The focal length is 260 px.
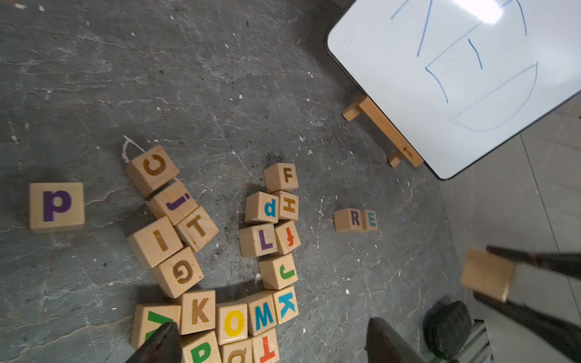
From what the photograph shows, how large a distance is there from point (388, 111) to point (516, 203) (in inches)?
16.60

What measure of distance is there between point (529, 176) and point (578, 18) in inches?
12.78

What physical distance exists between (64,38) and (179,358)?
27.8 cm

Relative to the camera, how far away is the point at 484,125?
1.754ft

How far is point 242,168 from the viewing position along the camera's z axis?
0.321 metres

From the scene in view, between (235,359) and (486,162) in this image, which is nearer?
(235,359)

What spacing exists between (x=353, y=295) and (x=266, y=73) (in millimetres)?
337

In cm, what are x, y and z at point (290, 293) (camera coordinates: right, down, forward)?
(-0.1, 11.4, 28.5)

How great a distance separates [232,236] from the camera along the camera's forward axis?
28.9 centimetres

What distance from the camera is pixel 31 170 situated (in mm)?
189

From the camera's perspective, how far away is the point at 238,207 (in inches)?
11.94

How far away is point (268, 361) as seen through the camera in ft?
0.820

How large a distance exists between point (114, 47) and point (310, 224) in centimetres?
29.9

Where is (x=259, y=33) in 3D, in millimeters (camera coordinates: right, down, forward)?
(-48, -211, 405)

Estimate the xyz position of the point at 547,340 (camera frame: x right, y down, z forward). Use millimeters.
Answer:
(169, 99, 183)

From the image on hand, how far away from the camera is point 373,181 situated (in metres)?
0.517

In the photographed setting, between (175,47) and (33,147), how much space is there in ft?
0.572

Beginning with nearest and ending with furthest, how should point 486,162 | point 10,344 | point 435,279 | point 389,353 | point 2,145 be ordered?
point 389,353 < point 10,344 < point 2,145 < point 435,279 < point 486,162

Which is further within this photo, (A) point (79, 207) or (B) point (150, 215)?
(B) point (150, 215)

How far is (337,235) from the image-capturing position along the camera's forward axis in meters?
0.408

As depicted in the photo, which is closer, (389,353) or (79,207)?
(389,353)

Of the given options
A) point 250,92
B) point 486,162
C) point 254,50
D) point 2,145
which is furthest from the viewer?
point 486,162

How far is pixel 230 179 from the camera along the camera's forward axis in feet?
0.999
